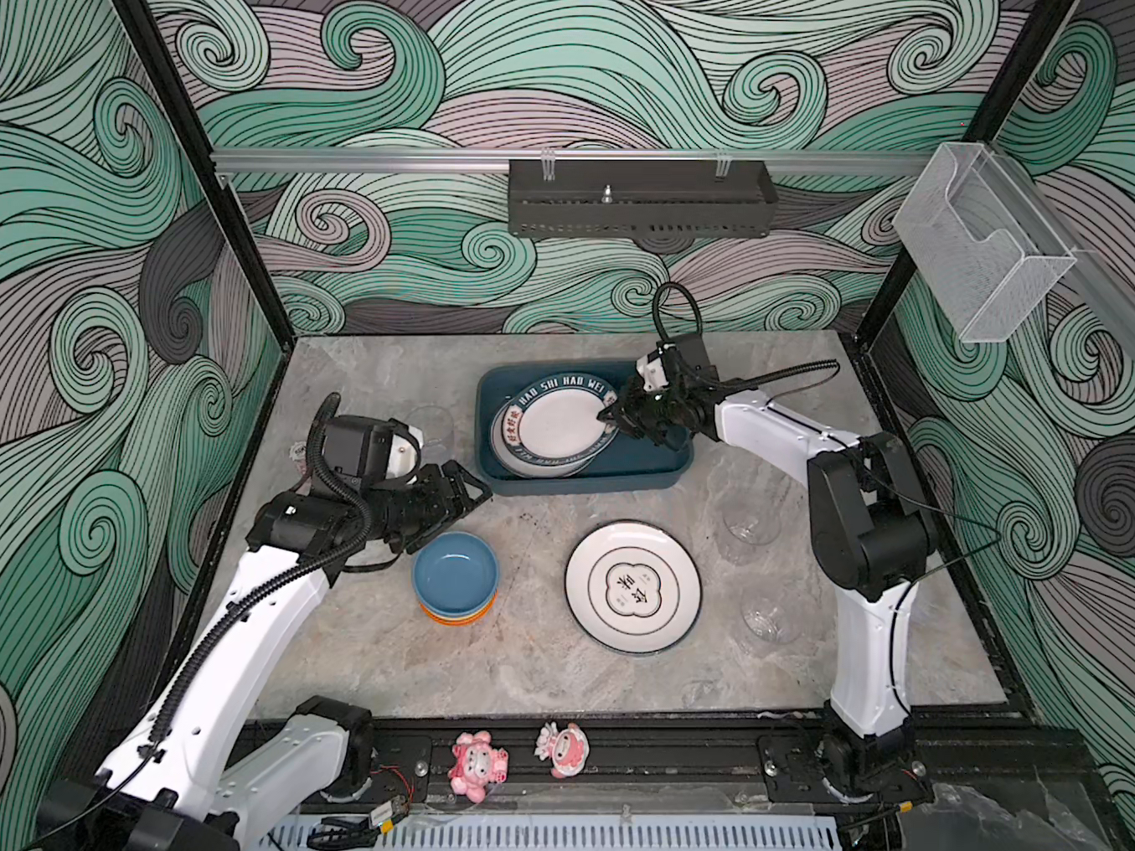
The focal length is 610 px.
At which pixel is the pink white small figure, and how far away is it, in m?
(567, 750), 0.733 m
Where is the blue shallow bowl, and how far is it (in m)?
(451, 575), 0.840 m
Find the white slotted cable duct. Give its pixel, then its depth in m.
(431, 836), 0.711 m
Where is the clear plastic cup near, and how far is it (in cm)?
(772, 616), 85.1 cm
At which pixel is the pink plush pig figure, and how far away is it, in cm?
(477, 764), 72.2 cm
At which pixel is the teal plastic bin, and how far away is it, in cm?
(634, 465), 100.7 cm
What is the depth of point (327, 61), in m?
0.88
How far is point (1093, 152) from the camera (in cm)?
77.9
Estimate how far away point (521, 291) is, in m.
1.20
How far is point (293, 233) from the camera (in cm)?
110.6
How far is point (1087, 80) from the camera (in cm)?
78.4
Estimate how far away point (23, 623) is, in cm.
65.8
